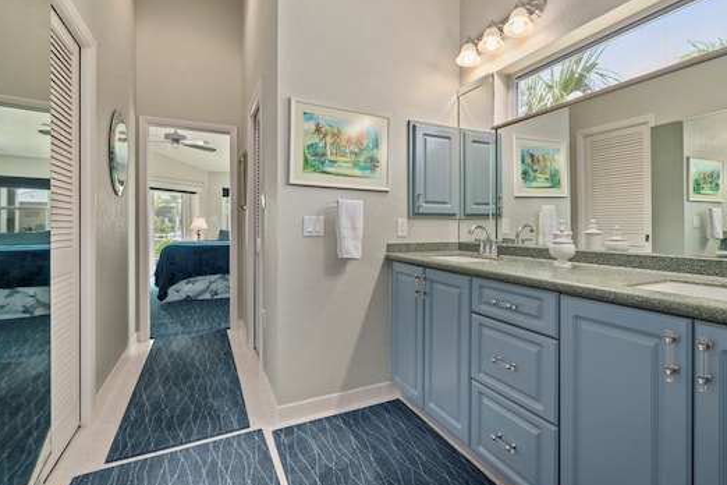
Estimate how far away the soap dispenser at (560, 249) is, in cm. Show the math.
Endpoints: (557, 228), (570, 267)
Actual size ≈ 21.0 cm
Size in the image = √((570 - 557)² + (267 - 228)²) = 41 px
Focal length ≈ 380 px
Depth = focal length · actual size / size in the image = 380 · 21.0 / 41 = 194.6 cm
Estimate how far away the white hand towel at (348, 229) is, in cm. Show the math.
Endpoints: (350, 199), (348, 259)
Actual size ≈ 34.9 cm
Size in the image = √((350 - 348)² + (259 - 199)²) = 60 px
Depth = focal length · actual size / size in the image = 380 · 34.9 / 60 = 221.0 cm
